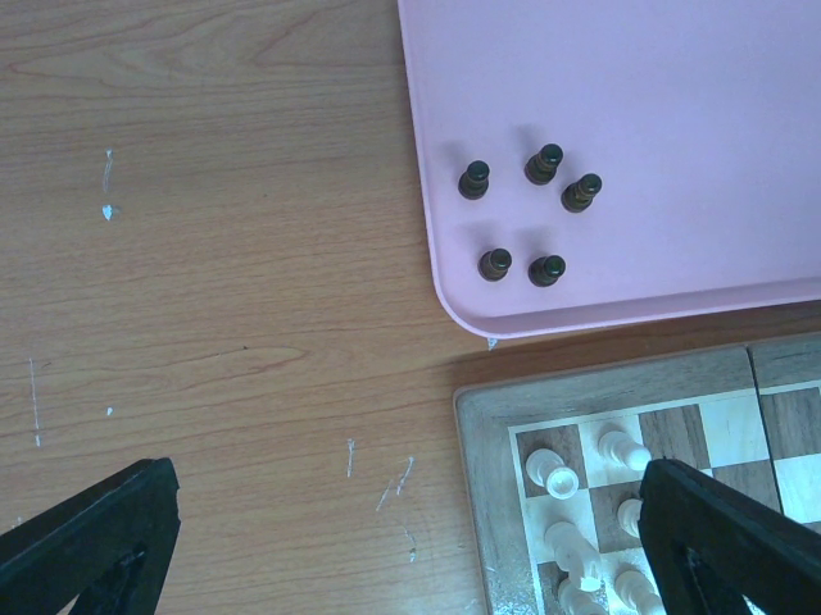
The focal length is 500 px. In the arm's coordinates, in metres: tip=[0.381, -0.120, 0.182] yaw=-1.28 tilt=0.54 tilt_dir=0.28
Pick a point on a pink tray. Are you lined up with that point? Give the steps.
Pink tray: at (667, 104)
Spot straight below the gripper: (406, 409)
Error right in the picture ≈ 0.143 m
Error up in the picture ≈ 0.165 m
Picture right, in the arm's axes = (cos(yaw), sin(yaw)) = (cos(-1.28), sin(-1.28)) = (0.287, -0.958)
Picture up, in the arm's axes = (-sin(yaw), cos(yaw)) = (0.958, 0.287)
Move = error right × picture right + error up × picture up = 0.143 × (0.287, -0.958) + 0.165 × (0.958, 0.287) = (0.199, -0.090) m
New position = tip + move = (0.381, -0.120) + (0.199, -0.090) = (0.580, -0.210) m
Distance to move = √(0.199² + (-0.090)²) = 0.218 m
Lined up (within 0.02 m)? 0.218 ≥ 0.02, so no
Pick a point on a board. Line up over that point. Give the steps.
Board: at (481, 424)
Spot straight below the gripper: (406, 409)
Error right in the picture ≈ 0.036 m
Error up in the picture ≈ -0.006 m
Picture right, in the arm's axes = (cos(yaw), sin(yaw)) = (cos(-1.28), sin(-1.28)) = (0.287, -0.958)
Picture up, in the arm's axes = (-sin(yaw), cos(yaw)) = (0.958, 0.287)
Move = error right × picture right + error up × picture up = 0.036 × (0.287, -0.958) + (-0.006) × (0.958, 0.287) = (0.005, -0.036) m
New position = tip + move = (0.381, -0.120) + (0.005, -0.036) = (0.386, -0.156) m
Distance to move = √(0.005² + (-0.036)²) = 0.036 m
Lined up already (within 0.02 m)? 0.036 ≥ 0.02, so no
